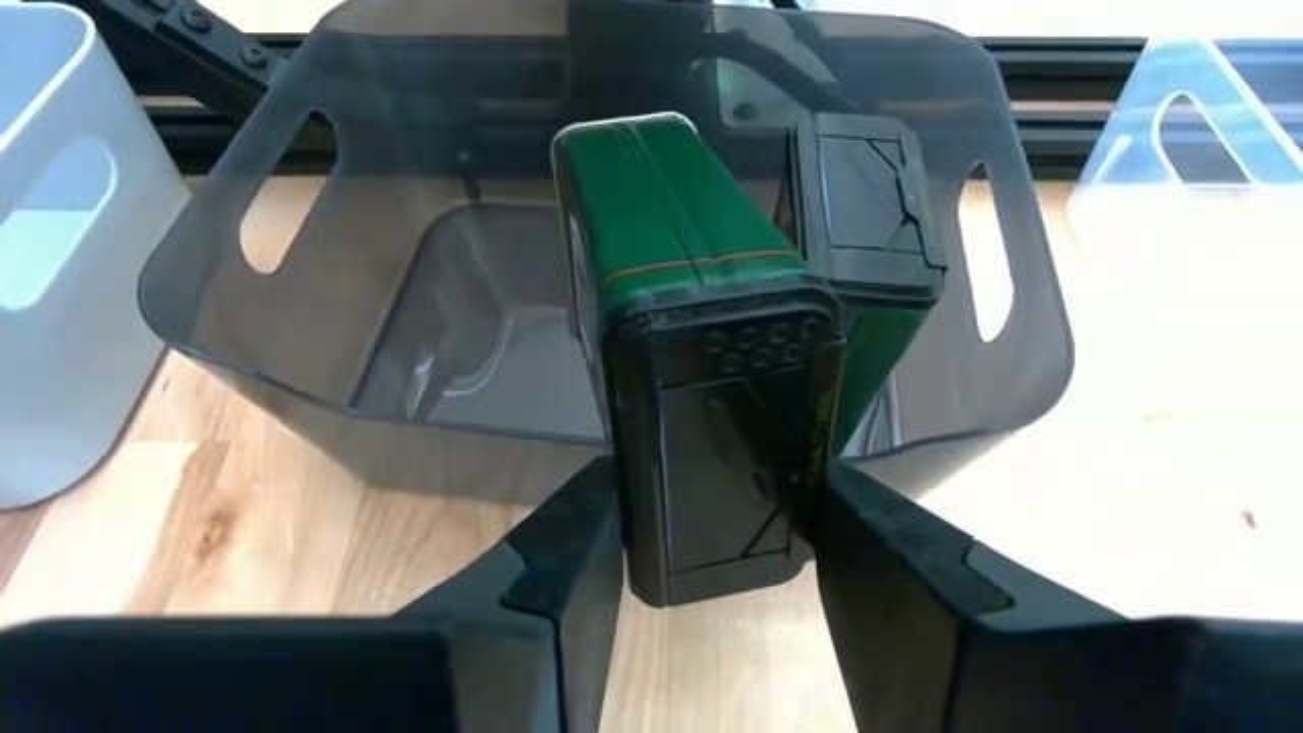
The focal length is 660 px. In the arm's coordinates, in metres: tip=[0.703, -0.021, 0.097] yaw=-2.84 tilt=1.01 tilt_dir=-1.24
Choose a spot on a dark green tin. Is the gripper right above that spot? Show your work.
Dark green tin: at (683, 245)
Spot straight below the gripper: (718, 482)
Offset right in the picture ≈ -0.005 m
Offset up in the picture ≈ 0.013 m
Picture right, in the arm's axes = (cos(yaw), sin(yaw)) = (cos(-2.84), sin(-2.84)) = (-0.955, -0.297)
Picture up, in the arm's axes = (-sin(yaw), cos(yaw)) = (0.297, -0.955)
Move = offset right × picture right + offset up × picture up = -0.005 × (-0.955, -0.297) + 0.013 × (0.297, -0.955) = (0.009, -0.011) m
Goal = tip + move = (0.703, -0.021) + (0.009, -0.011) = (0.712, -0.032) m
Distance to move = √(0.009² + (-0.011)²) = 0.014 m
Lined up (within 0.02 m)? 0.014 < 0.02, so yes
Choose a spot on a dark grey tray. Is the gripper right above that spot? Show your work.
Dark grey tray: at (267, 387)
Spot straight below the gripper: (718, 482)
Offset right in the picture ≈ -0.095 m
Offset up in the picture ≈ 0.032 m
Picture right, in the arm's axes = (cos(yaw), sin(yaw)) = (cos(-2.84), sin(-2.84)) = (-0.955, -0.297)
Picture up, in the arm's axes = (-sin(yaw), cos(yaw)) = (0.297, -0.955)
Move = offset right × picture right + offset up × picture up = -0.095 × (-0.955, -0.297) + 0.032 × (0.297, -0.955) = (0.100, -0.002) m
Goal = tip + move = (0.703, -0.021) + (0.100, -0.002) = (0.803, -0.023) m
Distance to move = √(0.100² + (-0.002)²) = 0.100 m
Lined up (within 0.02 m)? 0.100 ≥ 0.02, so no
